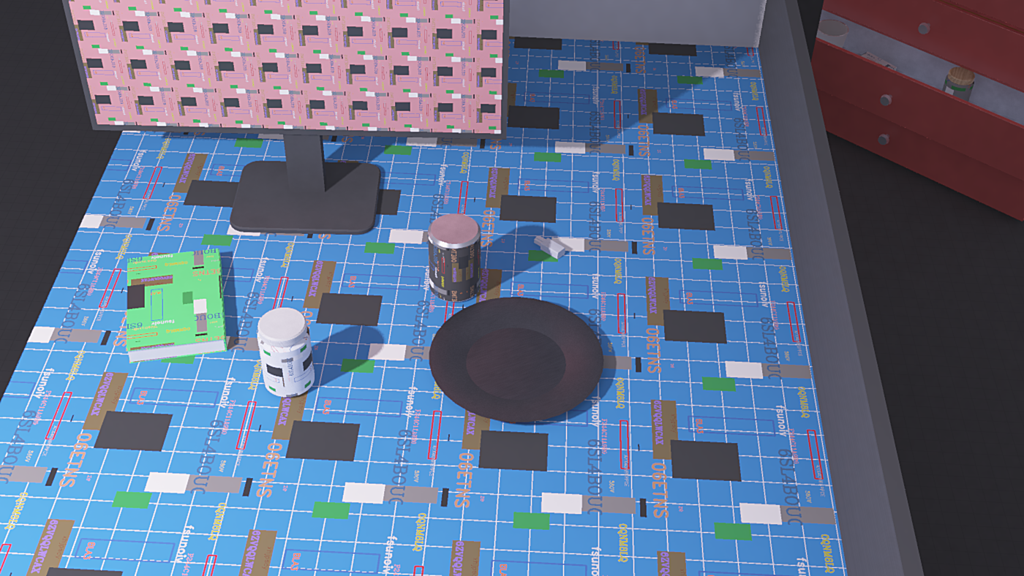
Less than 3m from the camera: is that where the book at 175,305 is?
yes

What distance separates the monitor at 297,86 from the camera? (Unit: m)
The camera is 1.88m from the monitor at 297,86.

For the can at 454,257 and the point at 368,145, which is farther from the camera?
I'd go with the point at 368,145.

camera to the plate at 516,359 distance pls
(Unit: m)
Looks like 1.78m.

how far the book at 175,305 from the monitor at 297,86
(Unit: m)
My estimate is 0.36m.

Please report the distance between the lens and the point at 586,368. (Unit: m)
The depth is 1.76m.

